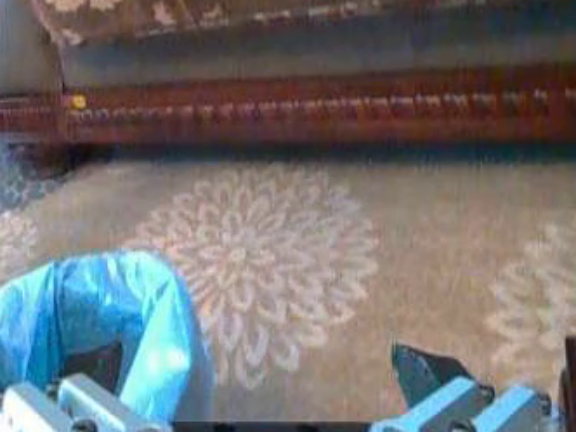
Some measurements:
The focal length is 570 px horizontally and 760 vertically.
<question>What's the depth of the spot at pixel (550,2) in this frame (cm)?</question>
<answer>79.4 centimetres</answer>
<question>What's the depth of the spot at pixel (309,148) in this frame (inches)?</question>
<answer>43.9 inches</answer>
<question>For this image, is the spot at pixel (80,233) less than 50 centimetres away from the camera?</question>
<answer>no</answer>
